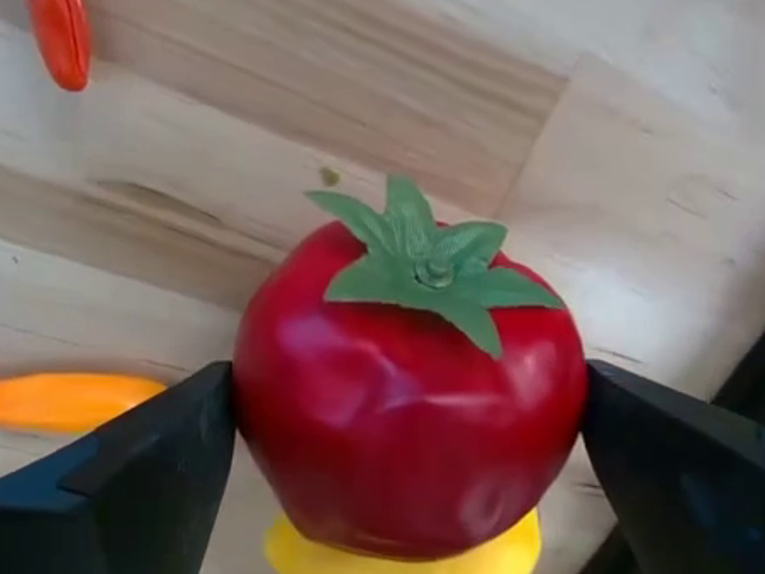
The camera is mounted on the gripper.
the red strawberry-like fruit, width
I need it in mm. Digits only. 62
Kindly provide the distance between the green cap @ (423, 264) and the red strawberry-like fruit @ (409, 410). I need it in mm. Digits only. 25
